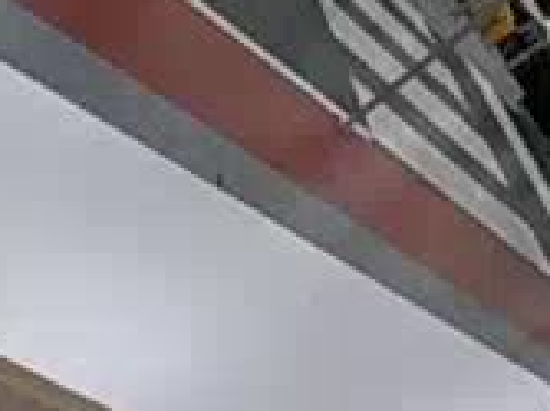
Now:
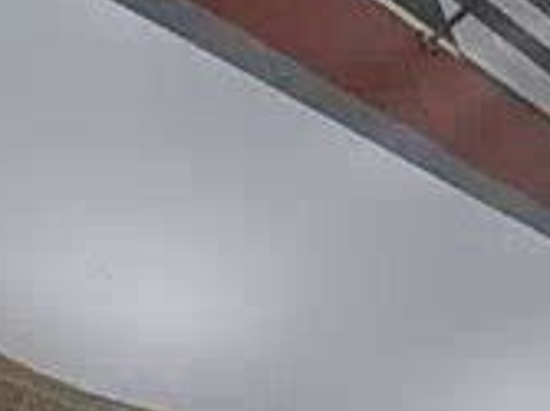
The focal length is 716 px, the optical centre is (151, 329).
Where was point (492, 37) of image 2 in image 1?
[401, 125]
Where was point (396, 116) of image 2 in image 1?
[314, 192]
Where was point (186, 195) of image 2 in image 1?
[119, 264]
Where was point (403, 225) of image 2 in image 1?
[304, 296]
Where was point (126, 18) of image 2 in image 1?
[74, 110]
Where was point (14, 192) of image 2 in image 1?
out of view
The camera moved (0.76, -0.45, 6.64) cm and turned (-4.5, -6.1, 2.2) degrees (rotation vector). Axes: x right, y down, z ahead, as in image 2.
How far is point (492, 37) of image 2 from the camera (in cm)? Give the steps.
Match in image 1: (401, 125)
Lens distortion: small
Corrected for the turn = (401, 125) rotated by (4.5, 6.1, -2.2) degrees = (489, 40)
Parallax in x = 489 - 492 = -3 px, too small to triangulate
Depth: about 404.0 cm
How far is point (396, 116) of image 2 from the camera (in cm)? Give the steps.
Match in image 1: (314, 192)
Lens distortion: small
Corrected for the turn = (314, 192) rotated by (4.5, 6.1, -2.2) degrees = (394, 119)
Parallax in y = 119 - 116 = 3 px, too small to triangulate
Depth: about 271.2 cm
